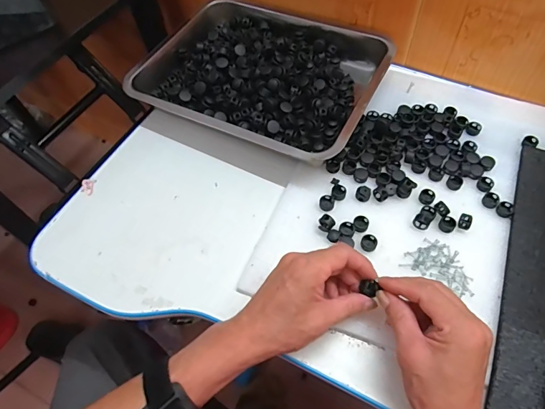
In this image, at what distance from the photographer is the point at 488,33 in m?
0.49

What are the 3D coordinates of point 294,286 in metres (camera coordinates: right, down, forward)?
(0.019, 0.070, 0.342)

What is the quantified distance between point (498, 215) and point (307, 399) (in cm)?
71.0

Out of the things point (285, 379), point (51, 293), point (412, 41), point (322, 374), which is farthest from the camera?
point (51, 293)

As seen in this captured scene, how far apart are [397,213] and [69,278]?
368 millimetres

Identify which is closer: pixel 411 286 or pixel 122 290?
pixel 411 286

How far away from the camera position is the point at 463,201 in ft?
1.47

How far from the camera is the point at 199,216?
47.6 centimetres

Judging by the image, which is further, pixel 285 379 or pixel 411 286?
pixel 285 379

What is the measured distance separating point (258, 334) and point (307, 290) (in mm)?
56

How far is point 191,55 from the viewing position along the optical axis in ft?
1.93

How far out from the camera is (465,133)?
0.49m

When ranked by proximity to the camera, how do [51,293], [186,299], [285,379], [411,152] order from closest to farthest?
[186,299]
[411,152]
[285,379]
[51,293]

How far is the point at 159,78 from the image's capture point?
569 millimetres

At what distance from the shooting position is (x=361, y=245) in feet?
1.40

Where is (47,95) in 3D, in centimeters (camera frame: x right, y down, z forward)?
(-74.9, -36.7, 136.6)

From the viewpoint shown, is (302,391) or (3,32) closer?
(3,32)

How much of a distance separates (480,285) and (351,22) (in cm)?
39.9

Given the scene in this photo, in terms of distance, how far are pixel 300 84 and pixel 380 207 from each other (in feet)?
0.66

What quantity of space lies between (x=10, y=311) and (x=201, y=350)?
0.96m

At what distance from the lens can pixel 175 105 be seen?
54.3 centimetres

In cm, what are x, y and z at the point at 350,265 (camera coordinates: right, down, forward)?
(7.0, 5.4, 35.8)

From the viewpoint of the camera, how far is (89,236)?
1.549 ft
